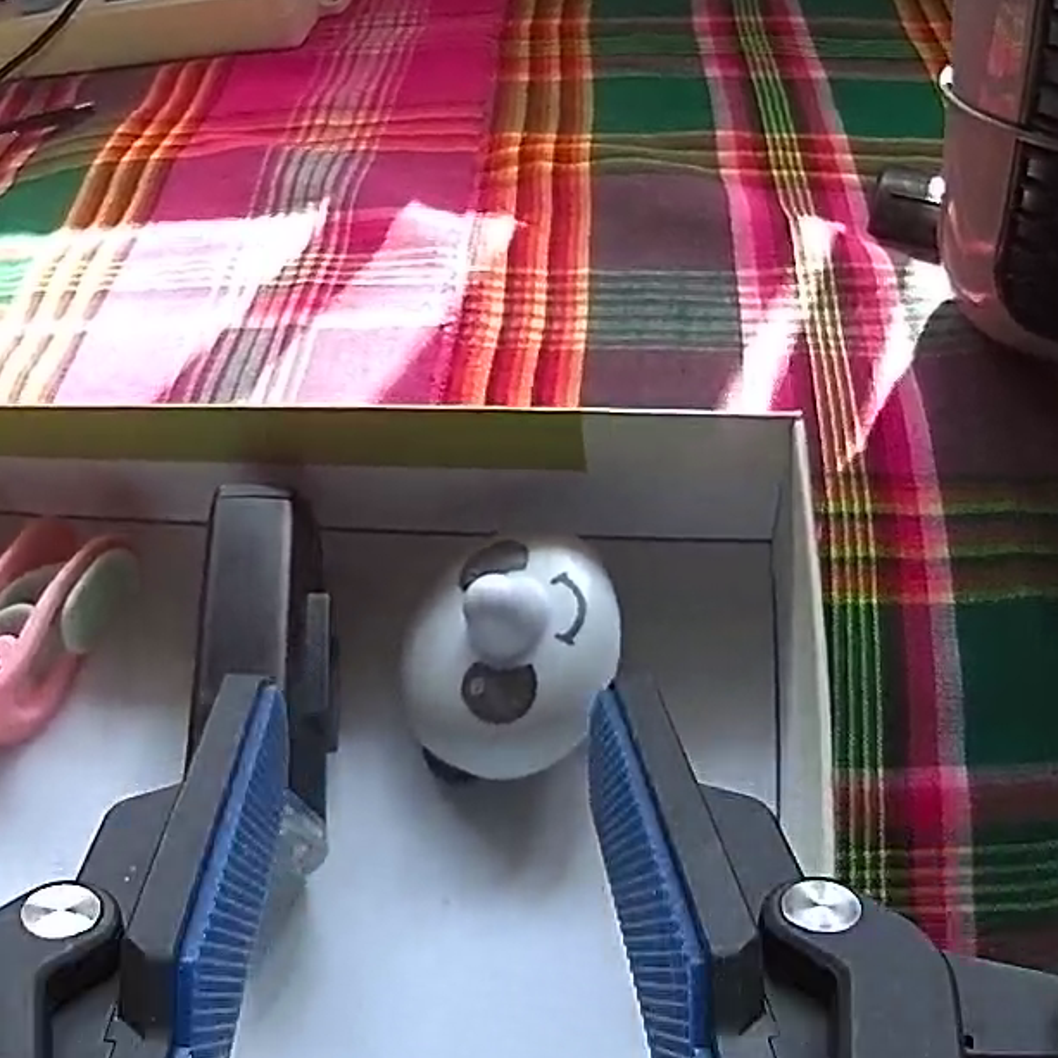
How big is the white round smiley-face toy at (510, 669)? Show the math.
Actual size ≈ 4.0 cm
Edge pixels: (510, 539), (510, 777)
Size in the image = 777 − 539 = 238 px
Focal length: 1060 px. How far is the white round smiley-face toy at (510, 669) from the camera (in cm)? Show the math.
Depth = focal length × actual size ÷ size in the image = 1060 × 4.0 ÷ 238 = 17.8 cm
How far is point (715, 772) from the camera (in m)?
0.166
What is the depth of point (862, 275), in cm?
23.8
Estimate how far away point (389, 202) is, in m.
0.286
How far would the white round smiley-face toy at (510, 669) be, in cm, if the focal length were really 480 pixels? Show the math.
Depth = focal length × actual size ÷ size in the image = 480 × 4.0 ÷ 238 = 8.1 cm
